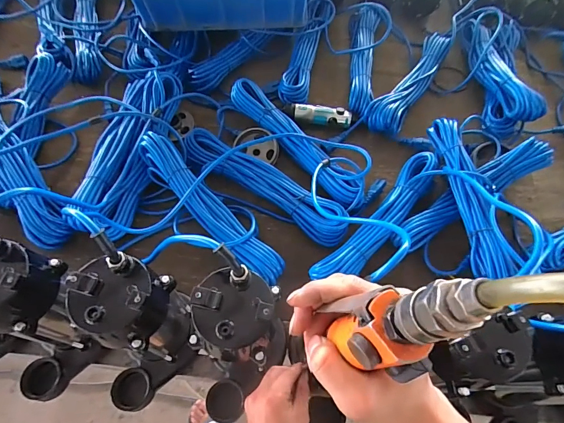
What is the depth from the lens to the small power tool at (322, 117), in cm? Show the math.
Edge pixels: (283, 110), (353, 119)
True span across the line of sight ≈ 15.1 cm
Span in the image = √((353 - 283)² + (119 - 110)²) = 71 px
Focal length ≈ 360 px
Depth = focal length · true span / span in the image = 360 · 15.1 / 71 = 76.6 cm
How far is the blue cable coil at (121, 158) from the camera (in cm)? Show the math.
Edge pixels: (163, 71), (101, 215)
True span across the line of sight ≈ 29.0 cm
Span in the image = √((163 - 101)² + (215 - 71)²) = 157 px
Depth = focal length · true span / span in the image = 360 · 29.0 / 157 = 66.5 cm
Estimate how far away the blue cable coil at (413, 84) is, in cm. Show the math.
Edge pixels: (438, 33), (376, 130)
True span across the line of sight ≈ 26.4 cm
Span in the image = √((438 - 376)² + (130 - 33)²) = 115 px
Depth = focal length · true span / span in the image = 360 · 26.4 / 115 = 82.6 cm
